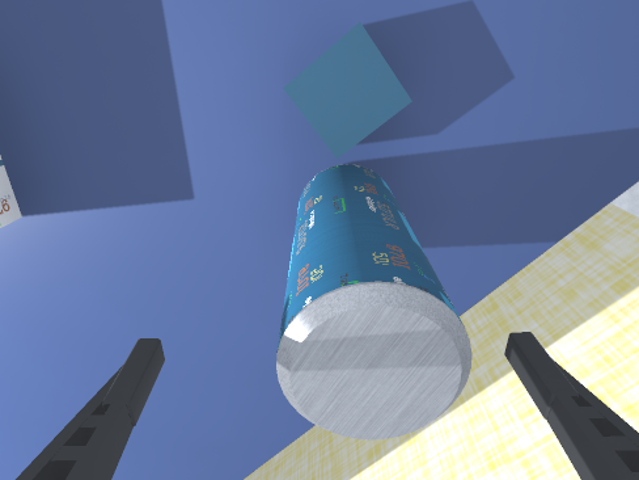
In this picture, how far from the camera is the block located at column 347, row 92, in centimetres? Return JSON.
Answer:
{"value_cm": 17.9}
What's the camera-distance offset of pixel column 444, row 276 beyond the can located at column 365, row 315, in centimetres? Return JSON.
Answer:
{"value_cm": 14.8}
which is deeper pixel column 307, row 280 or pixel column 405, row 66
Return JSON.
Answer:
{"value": "pixel column 405, row 66"}
